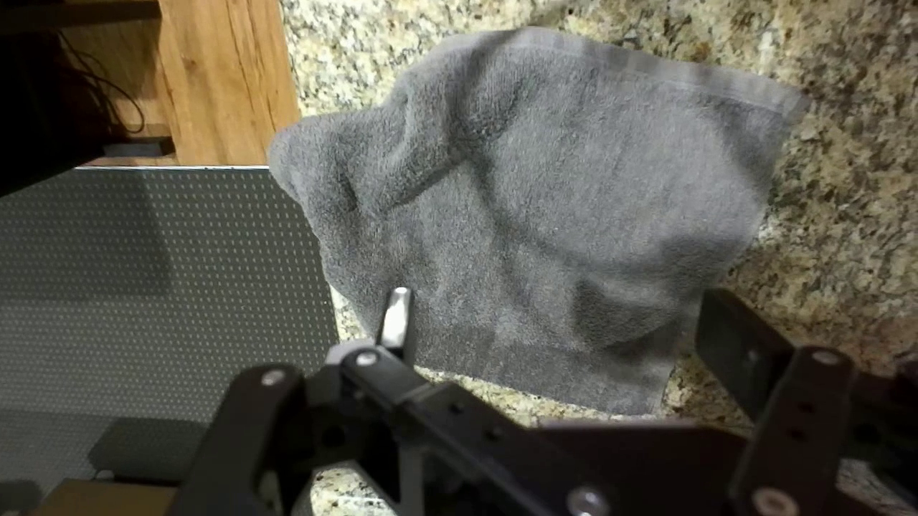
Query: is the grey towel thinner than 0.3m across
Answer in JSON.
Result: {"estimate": false}
